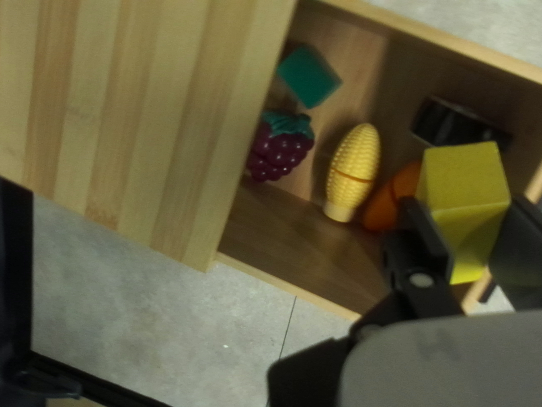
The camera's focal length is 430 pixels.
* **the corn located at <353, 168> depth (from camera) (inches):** 12.6
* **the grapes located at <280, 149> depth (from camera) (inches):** 12.8
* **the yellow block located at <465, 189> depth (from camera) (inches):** 5.8
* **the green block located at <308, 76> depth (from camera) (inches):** 11.7
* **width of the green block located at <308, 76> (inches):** 1.6
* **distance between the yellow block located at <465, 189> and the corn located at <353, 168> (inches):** 6.9
